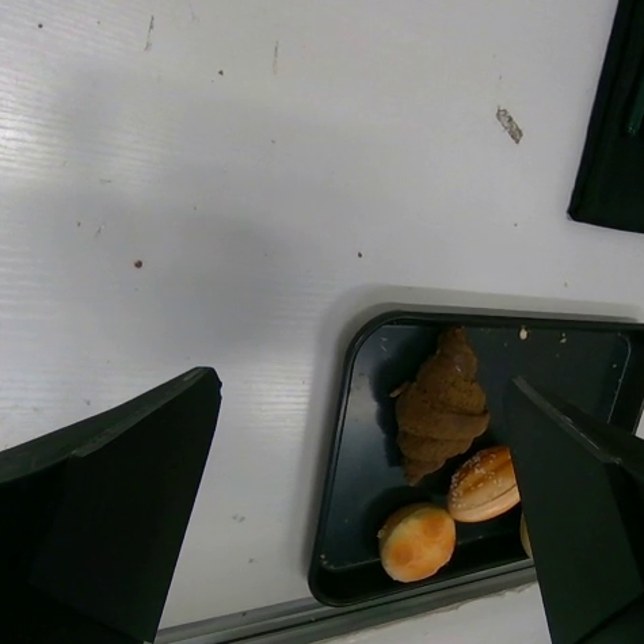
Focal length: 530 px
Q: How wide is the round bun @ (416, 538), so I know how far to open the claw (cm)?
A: Just about 6 cm.
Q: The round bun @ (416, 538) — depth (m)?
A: 0.41 m or so.
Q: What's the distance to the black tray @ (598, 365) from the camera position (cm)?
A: I'd say 51 cm.
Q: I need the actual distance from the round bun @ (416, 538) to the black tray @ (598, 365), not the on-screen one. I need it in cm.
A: My estimate is 24 cm.
